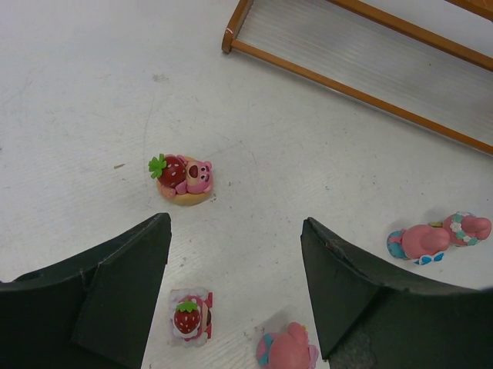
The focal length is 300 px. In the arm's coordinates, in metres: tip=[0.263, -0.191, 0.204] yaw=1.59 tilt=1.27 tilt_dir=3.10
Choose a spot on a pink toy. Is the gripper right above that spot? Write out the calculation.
Pink toy: at (288, 350)
Going straight down, the gripper lands at: (206, 268)
Gap right in the picture ≈ 0.074 m
Gap up in the picture ≈ -0.074 m
Picture right, in the arm's axes = (cos(yaw), sin(yaw)) = (cos(1.59), sin(1.59)) = (-0.019, 1.000)
Picture up, in the arm's axes = (-sin(yaw), cos(yaw)) = (-1.000, -0.019)
Move = gap right * picture right + gap up * picture up = 0.074 * (-0.019, 1.000) + (-0.074) * (-1.000, -0.019) = (0.073, 0.075) m
Target = tip + move = (0.263, -0.191) + (0.073, 0.075) = (0.336, -0.116) m
Distance to move = sqrt(0.073^2 + 0.075^2) = 0.105 m
Lined up (within 0.02 m)? 0.105 >= 0.02, so no
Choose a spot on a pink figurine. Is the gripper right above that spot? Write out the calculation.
Pink figurine: at (466, 228)
Going straight down, the gripper lands at: (206, 268)
Gap right in the picture ≈ 0.283 m
Gap up in the picture ≈ 0.046 m
Picture right, in the arm's axes = (cos(yaw), sin(yaw)) = (cos(1.59), sin(1.59)) = (-0.019, 1.000)
Picture up, in the arm's axes = (-sin(yaw), cos(yaw)) = (-1.000, -0.019)
Move = gap right * picture right + gap up * picture up = 0.283 * (-0.019, 1.000) + 0.046 * (-1.000, -0.019) = (-0.051, 0.282) m
Target = tip + move = (0.263, -0.191) + (-0.051, 0.282) = (0.212, 0.091) m
Distance to move = sqrt((-0.051)^2 + 0.282^2) = 0.287 m
Lined up (within 0.02 m)? 0.287 >= 0.02, so no
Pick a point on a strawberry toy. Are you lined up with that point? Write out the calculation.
Strawberry toy: at (166, 168)
Going straight down, the gripper lands at: (206, 268)
Gap right in the picture ≈ -0.047 m
Gap up in the picture ≈ 0.086 m
Picture right, in the arm's axes = (cos(yaw), sin(yaw)) = (cos(1.59), sin(1.59)) = (-0.019, 1.000)
Picture up, in the arm's axes = (-sin(yaw), cos(yaw)) = (-1.000, -0.019)
Move = gap right * picture right + gap up * picture up = -0.047 * (-0.019, 1.000) + 0.086 * (-1.000, -0.019) = (-0.085, -0.049) m
Target = tip + move = (0.263, -0.191) + (-0.085, -0.049) = (0.178, -0.240) m
Distance to move = sqrt((-0.085)^2 + (-0.049)^2) = 0.098 m
Lined up (within 0.02 m)? 0.098 >= 0.02, so no
